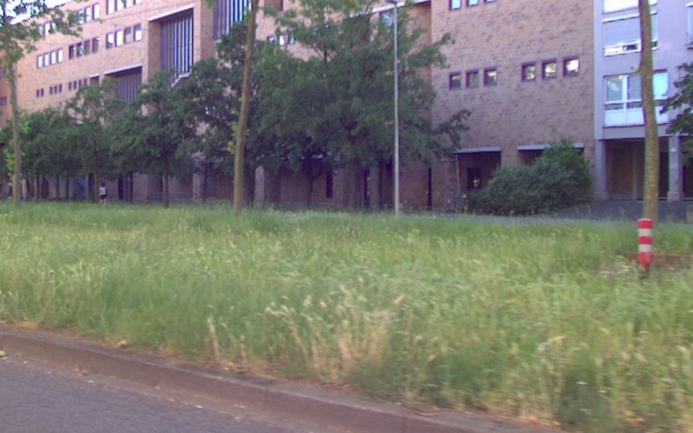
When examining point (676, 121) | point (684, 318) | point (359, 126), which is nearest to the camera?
point (684, 318)

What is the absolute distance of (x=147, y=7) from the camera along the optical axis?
72378 mm

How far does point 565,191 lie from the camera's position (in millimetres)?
39517

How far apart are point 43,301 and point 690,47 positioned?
3638 centimetres

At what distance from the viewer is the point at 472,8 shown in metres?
49.3

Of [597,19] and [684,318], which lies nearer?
[684,318]

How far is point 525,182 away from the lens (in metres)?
40.2

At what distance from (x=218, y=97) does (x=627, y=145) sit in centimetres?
1931

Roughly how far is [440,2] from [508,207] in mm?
14907

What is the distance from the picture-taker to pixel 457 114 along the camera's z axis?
1887 inches

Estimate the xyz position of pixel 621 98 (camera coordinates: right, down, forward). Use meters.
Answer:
(12.91, -5.54, 41.27)

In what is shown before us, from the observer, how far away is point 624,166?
4484 centimetres

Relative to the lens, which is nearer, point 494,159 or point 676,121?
point 676,121

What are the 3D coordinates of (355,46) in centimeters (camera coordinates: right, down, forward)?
(33, -717, 3607)

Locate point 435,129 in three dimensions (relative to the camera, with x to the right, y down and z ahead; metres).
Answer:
(5.02, -4.89, 48.98)

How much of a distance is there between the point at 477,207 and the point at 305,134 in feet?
38.4

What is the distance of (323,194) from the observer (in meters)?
61.3

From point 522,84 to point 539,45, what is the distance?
2.13 m

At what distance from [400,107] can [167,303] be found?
1014 inches

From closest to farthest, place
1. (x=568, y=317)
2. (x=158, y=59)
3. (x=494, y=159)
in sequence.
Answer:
(x=568, y=317) < (x=494, y=159) < (x=158, y=59)

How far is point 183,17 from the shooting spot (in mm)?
68338

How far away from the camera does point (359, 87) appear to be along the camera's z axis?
35.0 m

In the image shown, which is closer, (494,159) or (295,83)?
(295,83)
